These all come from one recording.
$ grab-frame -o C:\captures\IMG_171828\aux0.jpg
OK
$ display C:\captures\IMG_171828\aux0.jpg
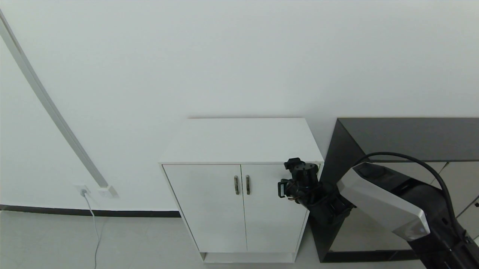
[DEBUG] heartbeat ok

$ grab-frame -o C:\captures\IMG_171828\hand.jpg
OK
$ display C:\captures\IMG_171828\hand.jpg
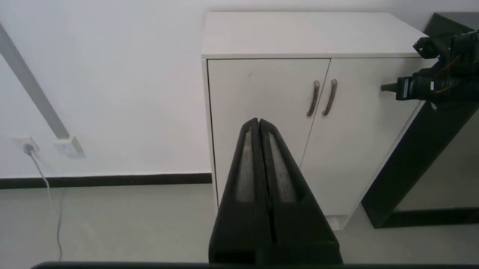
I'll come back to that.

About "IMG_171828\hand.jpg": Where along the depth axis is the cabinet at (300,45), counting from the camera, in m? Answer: 0.571
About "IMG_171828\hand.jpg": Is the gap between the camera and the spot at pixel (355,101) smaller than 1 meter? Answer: Yes
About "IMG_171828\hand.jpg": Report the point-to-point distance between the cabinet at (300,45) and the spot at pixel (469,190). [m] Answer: 1.035
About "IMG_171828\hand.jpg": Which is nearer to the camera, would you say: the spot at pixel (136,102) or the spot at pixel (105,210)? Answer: spot at pixel (136,102)
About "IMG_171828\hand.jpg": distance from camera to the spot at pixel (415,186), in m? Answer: 0.947
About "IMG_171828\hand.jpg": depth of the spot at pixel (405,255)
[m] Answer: 1.127
